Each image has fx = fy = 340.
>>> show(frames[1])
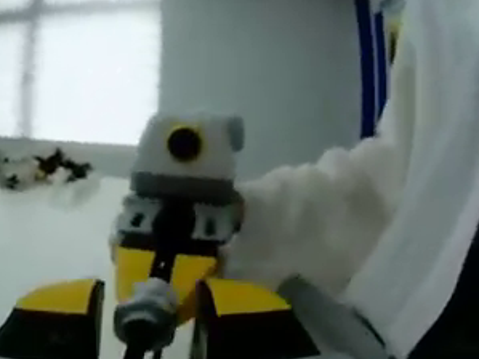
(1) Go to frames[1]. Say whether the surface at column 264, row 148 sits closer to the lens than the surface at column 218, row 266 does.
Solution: no
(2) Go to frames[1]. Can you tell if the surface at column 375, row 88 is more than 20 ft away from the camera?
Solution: no
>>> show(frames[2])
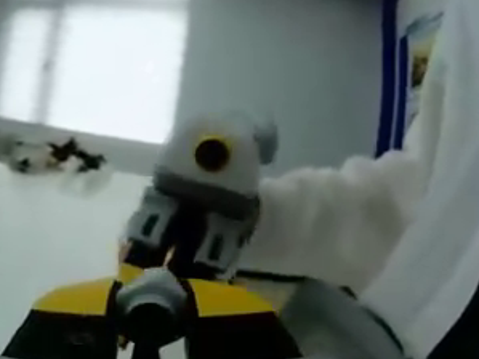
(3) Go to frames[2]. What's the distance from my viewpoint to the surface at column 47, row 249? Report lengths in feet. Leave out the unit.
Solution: 2.3
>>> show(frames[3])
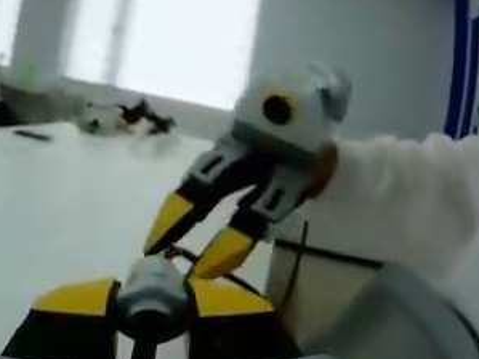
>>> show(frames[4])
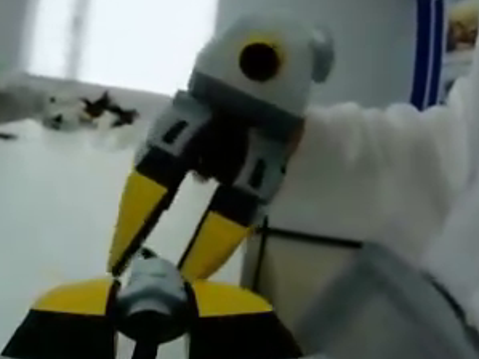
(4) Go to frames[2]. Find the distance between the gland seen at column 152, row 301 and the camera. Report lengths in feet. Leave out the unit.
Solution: 0.3
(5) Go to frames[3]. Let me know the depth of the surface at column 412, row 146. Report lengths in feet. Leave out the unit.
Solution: 1.1
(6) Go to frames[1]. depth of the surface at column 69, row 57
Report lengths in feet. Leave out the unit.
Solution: 6.9
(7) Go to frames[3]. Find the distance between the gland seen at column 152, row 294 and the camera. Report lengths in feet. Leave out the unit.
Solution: 0.3
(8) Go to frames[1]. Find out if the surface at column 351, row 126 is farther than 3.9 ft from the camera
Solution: yes
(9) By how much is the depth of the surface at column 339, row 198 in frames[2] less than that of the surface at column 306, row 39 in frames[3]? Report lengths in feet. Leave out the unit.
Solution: 5.9
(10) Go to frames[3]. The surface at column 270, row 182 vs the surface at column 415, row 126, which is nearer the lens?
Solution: surface at column 270, row 182
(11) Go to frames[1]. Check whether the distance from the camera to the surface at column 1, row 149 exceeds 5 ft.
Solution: yes
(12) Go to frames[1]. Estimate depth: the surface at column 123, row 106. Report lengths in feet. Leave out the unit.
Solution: 7.3
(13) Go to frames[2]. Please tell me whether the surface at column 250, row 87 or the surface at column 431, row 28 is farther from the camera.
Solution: surface at column 250, row 87
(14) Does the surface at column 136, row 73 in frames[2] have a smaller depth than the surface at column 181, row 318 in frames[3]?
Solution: no
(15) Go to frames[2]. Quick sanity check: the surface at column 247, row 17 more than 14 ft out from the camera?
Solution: no
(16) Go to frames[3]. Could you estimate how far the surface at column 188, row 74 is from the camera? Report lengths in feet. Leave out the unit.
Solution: 7.5
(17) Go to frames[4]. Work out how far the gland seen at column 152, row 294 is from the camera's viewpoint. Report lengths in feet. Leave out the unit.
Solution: 0.3
